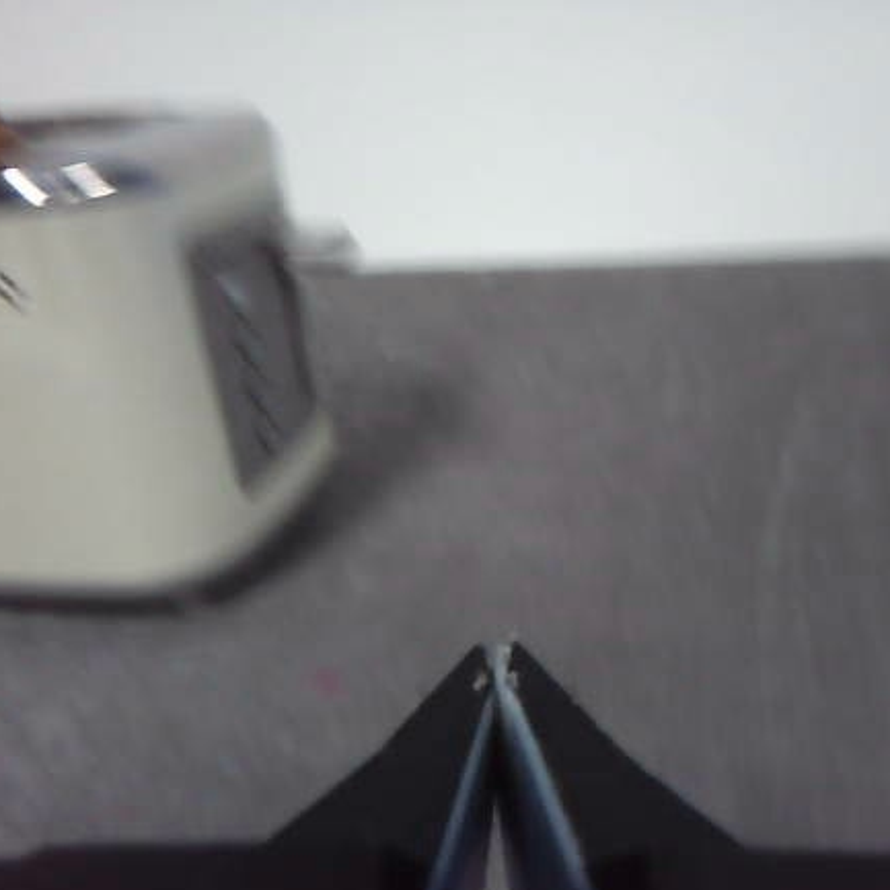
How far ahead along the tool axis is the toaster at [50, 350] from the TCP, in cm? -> 20.5
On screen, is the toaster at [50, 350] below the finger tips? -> no
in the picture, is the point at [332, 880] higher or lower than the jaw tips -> lower
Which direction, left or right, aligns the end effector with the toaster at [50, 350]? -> left
